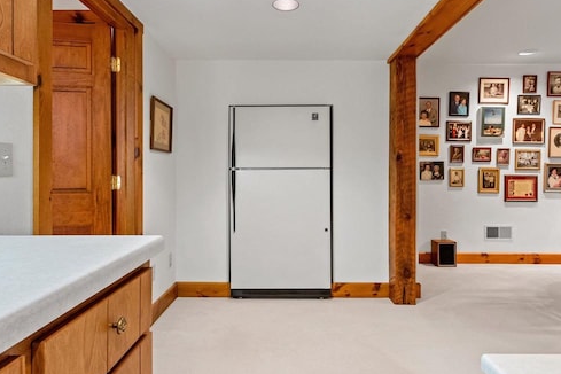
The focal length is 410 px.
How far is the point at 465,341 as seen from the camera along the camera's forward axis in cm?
276

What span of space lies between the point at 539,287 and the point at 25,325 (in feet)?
15.2

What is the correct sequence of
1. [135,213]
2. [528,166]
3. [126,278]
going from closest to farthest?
[126,278]
[135,213]
[528,166]

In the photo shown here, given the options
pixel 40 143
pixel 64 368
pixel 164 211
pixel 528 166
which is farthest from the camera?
pixel 528 166

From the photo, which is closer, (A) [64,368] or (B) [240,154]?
(A) [64,368]

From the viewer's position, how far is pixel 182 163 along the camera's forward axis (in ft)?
12.6

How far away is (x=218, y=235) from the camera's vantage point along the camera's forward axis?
3.88 metres

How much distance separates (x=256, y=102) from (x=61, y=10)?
1.75m

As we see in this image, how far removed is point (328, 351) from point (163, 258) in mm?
1612

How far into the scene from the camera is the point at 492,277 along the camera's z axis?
444 cm

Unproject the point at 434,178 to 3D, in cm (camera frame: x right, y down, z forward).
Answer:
(193, -11, 505)

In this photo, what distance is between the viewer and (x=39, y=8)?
5.46ft

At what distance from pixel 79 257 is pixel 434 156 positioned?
475 cm

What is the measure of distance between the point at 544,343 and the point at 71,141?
11.0 ft

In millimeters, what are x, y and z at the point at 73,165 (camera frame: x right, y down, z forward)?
(-1320, -138, 2614)

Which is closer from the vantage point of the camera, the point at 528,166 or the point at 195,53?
the point at 195,53

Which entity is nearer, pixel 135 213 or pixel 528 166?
pixel 135 213

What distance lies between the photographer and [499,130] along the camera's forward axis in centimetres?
499

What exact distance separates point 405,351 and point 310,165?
5.86ft

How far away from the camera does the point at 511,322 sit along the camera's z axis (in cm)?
309

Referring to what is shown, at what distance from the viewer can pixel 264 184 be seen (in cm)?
379

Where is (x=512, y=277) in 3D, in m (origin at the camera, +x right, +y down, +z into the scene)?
(2.54, 0.99, 4.44)

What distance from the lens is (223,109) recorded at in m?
3.83
